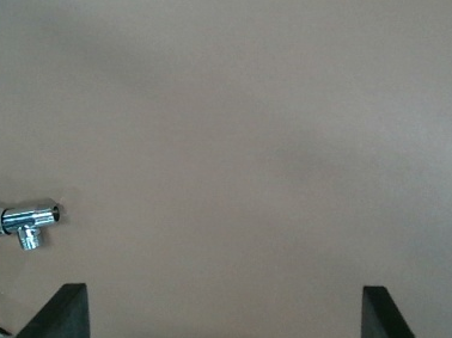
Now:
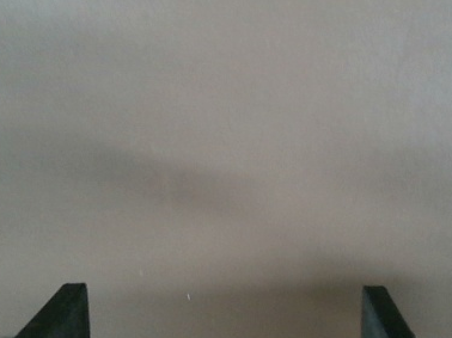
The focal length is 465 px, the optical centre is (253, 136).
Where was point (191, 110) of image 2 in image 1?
[309, 253]
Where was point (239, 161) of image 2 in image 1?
[327, 291]
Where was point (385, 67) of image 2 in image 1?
[434, 261]
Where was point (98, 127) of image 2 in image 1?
[245, 246]
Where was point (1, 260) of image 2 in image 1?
[146, 311]
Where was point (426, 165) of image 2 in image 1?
[437, 323]
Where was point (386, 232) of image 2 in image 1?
out of view
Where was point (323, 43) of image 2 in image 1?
[403, 237]
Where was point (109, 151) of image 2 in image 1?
[246, 262]
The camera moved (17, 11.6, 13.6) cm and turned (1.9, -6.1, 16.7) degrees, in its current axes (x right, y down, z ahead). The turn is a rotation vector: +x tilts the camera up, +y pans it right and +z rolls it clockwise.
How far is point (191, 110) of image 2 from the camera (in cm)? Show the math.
Match in image 1: (309, 253)
Lens distortion: small
With the camera's turn undone = (309, 253) rotated by (-1.9, 6.1, -16.7) degrees = (395, 243)
Disparity in x = 395 − 191 = 204 px
Pixels from centre = 395 − 253 = 142 px
Depth = (focal length × move right − pixels from centre × move ahead) / disparity = (465 × 17 − 142 × 13.6) / 204 = (7905 − 1931.2) / 204 = 5973.8 / 204 = 29.3 cm
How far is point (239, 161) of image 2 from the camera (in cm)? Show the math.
Match in image 1: (327, 291)
Lens distortion: small
With the camera's turn undone = (327, 291) rotated by (-1.9, 6.1, -16.7) degrees = (425, 276)
Disparity in x = 425 − 239 = 186 px
Pixels from centre = 425 − 253 = 172 px
Depth = (focal length × move right − pixels from centre × move ahead) / disparity = (465 × 17 − 172 × 13.6) / 186 = (7905 − 2339.2) / 186 = 5565.8 / 186 = 29.9 cm
